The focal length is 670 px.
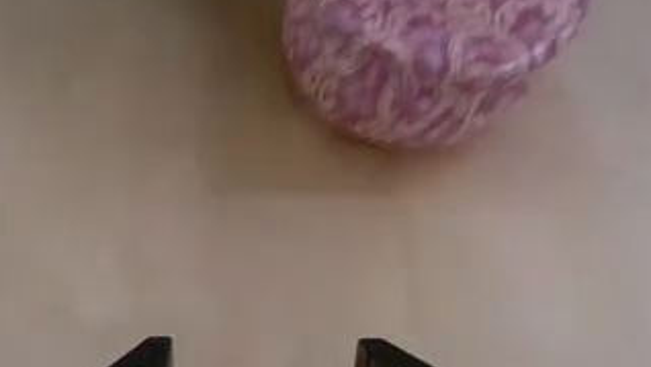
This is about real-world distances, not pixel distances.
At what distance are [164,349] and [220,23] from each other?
0.111 metres

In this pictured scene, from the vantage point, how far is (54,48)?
168mm

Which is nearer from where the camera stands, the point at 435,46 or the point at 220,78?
the point at 435,46

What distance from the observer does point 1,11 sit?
0.170 m

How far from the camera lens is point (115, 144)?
0.158 metres

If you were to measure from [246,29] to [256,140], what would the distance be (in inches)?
1.40

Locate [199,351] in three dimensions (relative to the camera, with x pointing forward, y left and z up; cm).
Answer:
(13.8, 2.7, -3.6)

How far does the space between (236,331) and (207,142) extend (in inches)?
1.91

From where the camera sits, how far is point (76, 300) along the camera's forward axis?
137 millimetres

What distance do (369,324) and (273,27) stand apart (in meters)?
0.086

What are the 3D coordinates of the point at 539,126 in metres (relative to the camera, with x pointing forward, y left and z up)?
(0.189, -0.055, 0.014)

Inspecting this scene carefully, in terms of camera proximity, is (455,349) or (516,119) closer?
(455,349)

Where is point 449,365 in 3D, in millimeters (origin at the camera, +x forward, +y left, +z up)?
(150, -27, -40)

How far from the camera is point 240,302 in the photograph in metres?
0.145

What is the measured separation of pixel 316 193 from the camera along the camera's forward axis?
0.164 meters

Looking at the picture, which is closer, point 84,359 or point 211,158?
point 84,359

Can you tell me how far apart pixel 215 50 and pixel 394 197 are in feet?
0.200

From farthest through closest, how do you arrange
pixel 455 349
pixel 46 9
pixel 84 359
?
pixel 46 9
pixel 455 349
pixel 84 359

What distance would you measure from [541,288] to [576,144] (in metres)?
0.044

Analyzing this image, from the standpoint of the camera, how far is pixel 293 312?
14.7 cm

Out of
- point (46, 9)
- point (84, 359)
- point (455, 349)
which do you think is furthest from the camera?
point (46, 9)

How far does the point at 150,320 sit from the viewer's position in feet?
0.454

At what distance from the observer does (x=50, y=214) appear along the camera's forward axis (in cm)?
14.5
